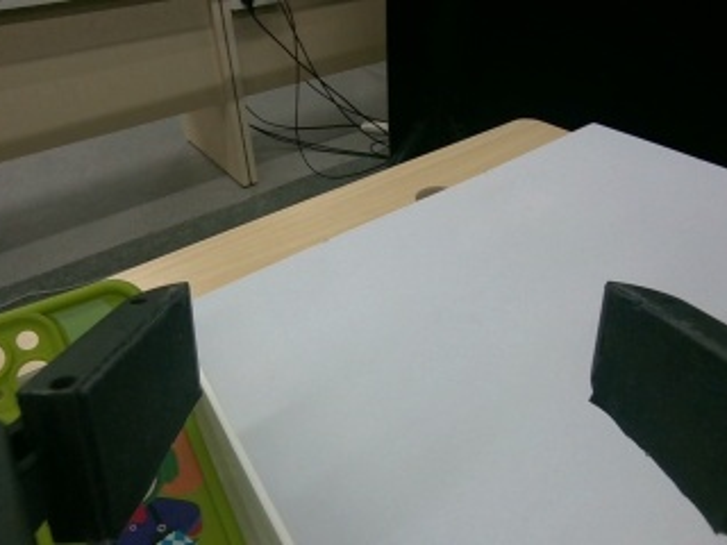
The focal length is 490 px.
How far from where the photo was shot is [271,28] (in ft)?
5.10

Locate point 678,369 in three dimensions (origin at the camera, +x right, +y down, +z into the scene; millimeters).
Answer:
(49, 15, 77)

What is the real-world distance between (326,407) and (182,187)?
1.72 metres

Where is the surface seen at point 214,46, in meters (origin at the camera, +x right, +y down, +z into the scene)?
(-0.459, -0.698, 1.512)

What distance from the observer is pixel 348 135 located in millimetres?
2122

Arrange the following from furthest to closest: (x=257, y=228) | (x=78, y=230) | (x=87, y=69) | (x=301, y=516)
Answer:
(x=78, y=230) → (x=87, y=69) → (x=257, y=228) → (x=301, y=516)

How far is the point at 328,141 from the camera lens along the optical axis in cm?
208.0

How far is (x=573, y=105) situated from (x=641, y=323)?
125.6 centimetres

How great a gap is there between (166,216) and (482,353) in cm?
155.4

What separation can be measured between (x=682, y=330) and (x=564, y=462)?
0.23 meters

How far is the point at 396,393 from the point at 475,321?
89mm

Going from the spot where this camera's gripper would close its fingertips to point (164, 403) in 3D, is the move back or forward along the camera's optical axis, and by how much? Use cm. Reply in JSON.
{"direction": "back", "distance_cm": 3.1}

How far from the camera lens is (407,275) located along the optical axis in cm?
40.1

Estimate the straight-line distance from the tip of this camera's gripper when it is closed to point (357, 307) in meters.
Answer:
0.26

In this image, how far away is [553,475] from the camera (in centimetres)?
26.8

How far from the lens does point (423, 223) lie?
0.46 metres

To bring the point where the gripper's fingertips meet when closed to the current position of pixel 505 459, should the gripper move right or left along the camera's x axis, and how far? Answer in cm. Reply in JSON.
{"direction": "right", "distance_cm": 7.1}

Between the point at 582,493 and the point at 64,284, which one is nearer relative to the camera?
the point at 582,493

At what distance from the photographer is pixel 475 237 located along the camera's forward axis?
1.460 feet

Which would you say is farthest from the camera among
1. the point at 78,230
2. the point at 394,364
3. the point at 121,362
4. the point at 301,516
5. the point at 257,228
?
the point at 78,230

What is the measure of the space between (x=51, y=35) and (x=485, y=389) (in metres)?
1.49

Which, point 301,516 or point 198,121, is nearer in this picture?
point 301,516

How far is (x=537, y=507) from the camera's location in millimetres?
254

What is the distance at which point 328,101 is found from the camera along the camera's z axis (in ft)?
7.69

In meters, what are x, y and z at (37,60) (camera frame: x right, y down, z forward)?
(-0.860, -0.561, 1.281)

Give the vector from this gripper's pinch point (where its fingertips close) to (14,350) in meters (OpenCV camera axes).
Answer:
(-0.142, 0.022, 0.072)

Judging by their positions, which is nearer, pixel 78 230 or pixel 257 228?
pixel 257 228
